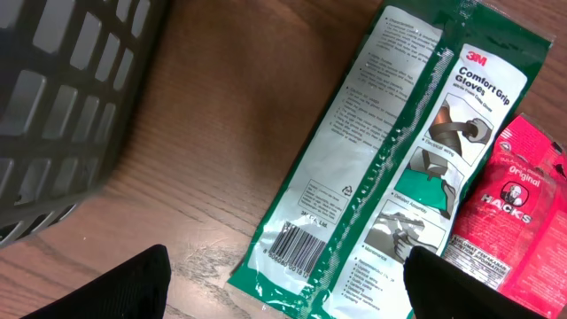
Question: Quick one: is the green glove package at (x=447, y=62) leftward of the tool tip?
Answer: no

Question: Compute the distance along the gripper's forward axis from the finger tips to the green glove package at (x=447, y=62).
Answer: around 167 mm

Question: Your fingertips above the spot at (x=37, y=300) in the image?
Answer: yes

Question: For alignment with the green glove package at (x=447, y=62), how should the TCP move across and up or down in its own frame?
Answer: right 130 mm, up 42 mm

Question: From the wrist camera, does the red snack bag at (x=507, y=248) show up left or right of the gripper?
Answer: right

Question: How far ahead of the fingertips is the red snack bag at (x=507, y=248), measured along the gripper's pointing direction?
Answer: around 90 mm

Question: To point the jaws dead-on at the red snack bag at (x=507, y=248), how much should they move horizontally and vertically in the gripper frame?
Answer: right 164 mm, down 79 mm

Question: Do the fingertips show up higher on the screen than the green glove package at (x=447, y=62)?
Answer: no

